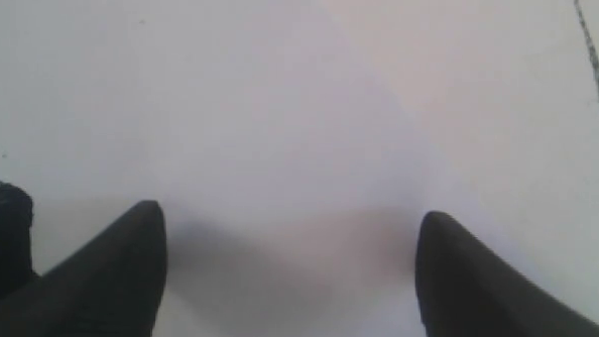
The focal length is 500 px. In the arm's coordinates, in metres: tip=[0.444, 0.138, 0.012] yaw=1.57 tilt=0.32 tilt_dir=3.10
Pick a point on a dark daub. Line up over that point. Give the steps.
Dark daub: at (3, 220)
Spot straight below the gripper: (296, 262)
Gap right in the image ≈ -0.073 m
Gap up in the image ≈ 0.010 m
Image right, in the arm's axes = (cos(yaw), sin(yaw)) = (cos(1.57), sin(1.57)) = (0.001, 1.000)
Image up, in the arm's axes = (-sin(yaw), cos(yaw)) = (-1.000, 0.001)
Move = gap right × image right + gap up × image up = -0.073 × (0.001, 1.000) + 0.010 × (-1.000, 0.001) = (-0.010, -0.073) m
New position = tip + move = (0.444, 0.138) + (-0.010, -0.073) = (0.434, 0.065) m
Distance to move = √((-0.010)² + (-0.073)²) = 0.074 m
Lined up already (within 0.02 m)? 0.074 ≥ 0.02, so no
